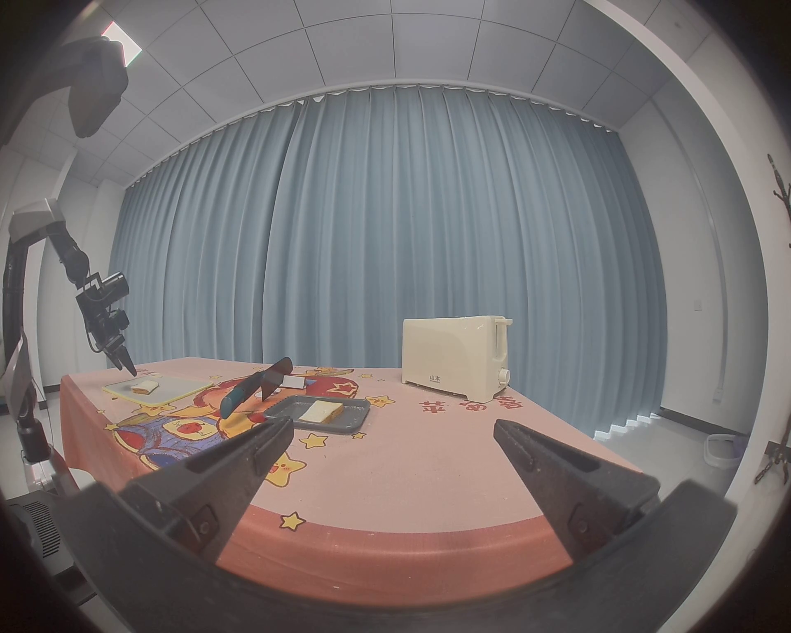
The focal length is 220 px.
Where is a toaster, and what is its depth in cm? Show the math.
Location: (459, 357)
Edges: (455, 393), (457, 318)
Apparent span = sqrt((457 - 455)^2 + (393 - 318)^2) = 75 px
True span ≈ 14.8 cm
Depth = focal length * true span / apparent span = 220 * 14.8 / 75 = 43.4 cm
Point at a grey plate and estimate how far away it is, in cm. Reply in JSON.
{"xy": [347, 423], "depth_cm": 29.3}
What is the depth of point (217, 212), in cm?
128.7
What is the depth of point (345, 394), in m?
0.434
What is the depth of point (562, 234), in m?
1.145
